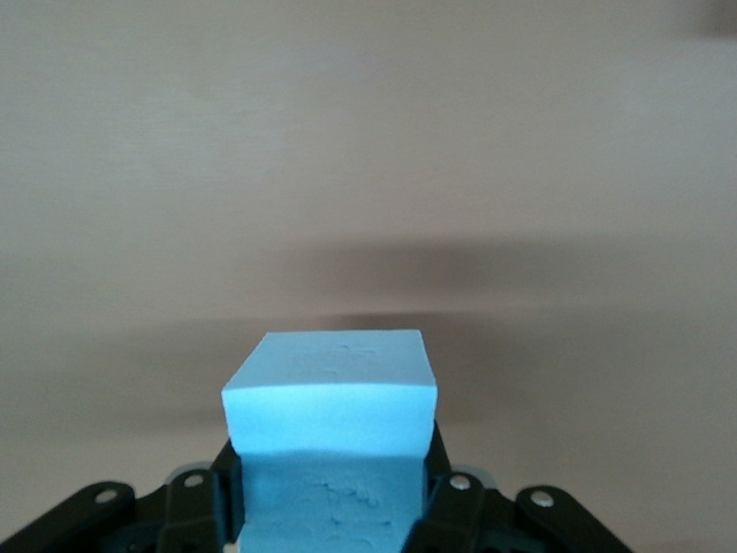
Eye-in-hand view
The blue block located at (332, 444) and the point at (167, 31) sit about 8.7 in from each other.
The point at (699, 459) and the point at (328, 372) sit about 11.4 in from each other.
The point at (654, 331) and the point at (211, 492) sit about 10.5 in from each other.
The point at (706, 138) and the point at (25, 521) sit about 18.4 in from each other.
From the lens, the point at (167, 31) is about 8.9 in away.
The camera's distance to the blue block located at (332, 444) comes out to 5.0 in.
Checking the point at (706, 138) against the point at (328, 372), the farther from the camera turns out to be the point at (706, 138).
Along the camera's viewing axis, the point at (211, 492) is 4.4 in out.
